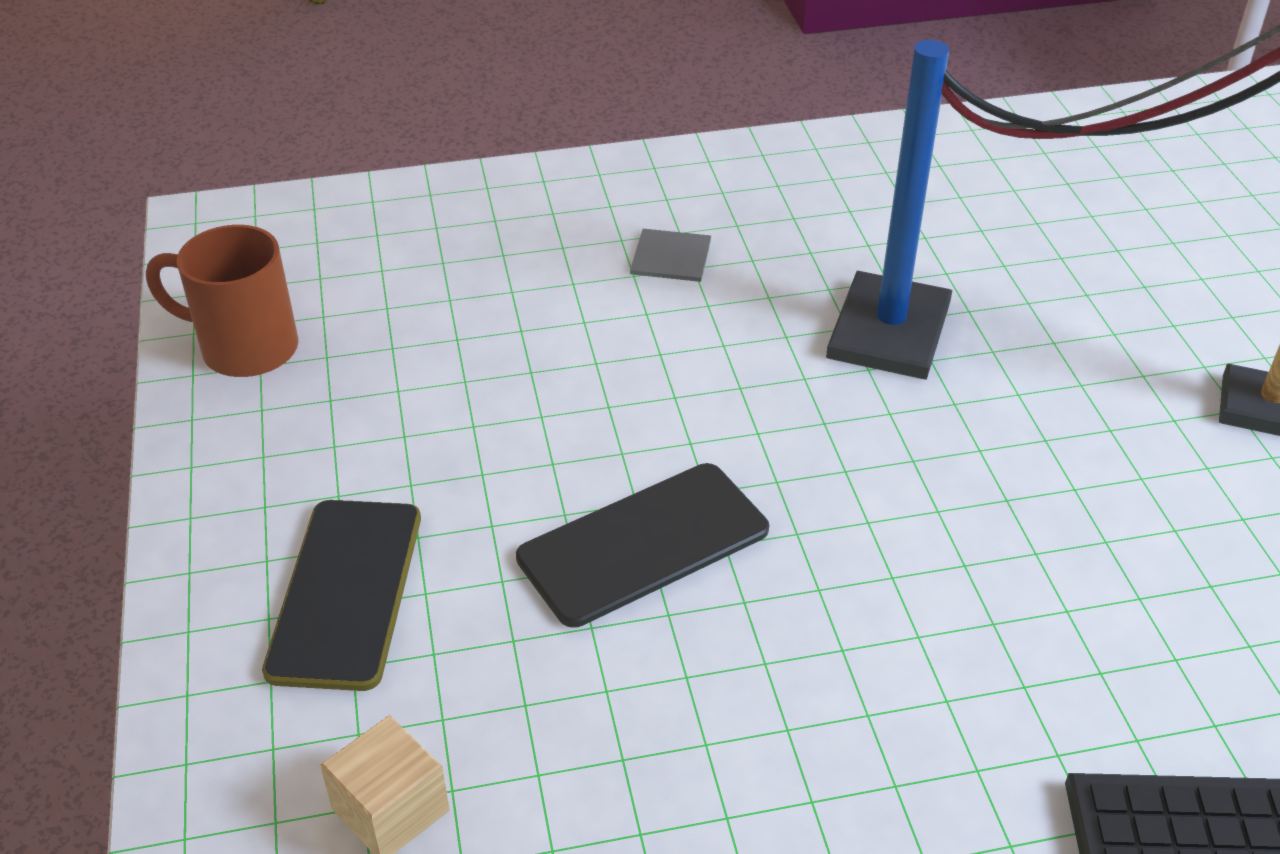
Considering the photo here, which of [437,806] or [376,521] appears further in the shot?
[376,521]

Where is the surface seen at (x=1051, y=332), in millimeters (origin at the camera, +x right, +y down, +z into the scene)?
(306, -70, 1083)

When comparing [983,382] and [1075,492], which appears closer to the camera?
[1075,492]

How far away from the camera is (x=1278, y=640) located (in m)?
0.87

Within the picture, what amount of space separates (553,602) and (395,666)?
0.10 meters

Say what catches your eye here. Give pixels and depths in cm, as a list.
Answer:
- tile (671, 255): 114.6 cm

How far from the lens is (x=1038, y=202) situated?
47.42 inches

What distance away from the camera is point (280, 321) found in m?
1.04

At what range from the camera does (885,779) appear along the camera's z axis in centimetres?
80.5

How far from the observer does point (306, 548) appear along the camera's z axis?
0.92 m

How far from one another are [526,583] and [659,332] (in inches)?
10.16

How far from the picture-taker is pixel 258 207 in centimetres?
120.1

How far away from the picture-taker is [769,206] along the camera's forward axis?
1.20 meters

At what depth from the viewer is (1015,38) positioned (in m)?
2.63

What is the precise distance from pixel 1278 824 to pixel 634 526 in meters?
0.40

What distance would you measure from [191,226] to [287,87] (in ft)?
4.64

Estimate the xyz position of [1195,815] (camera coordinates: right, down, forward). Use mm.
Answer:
(294, 206, 772)

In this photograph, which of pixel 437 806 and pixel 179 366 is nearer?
pixel 437 806
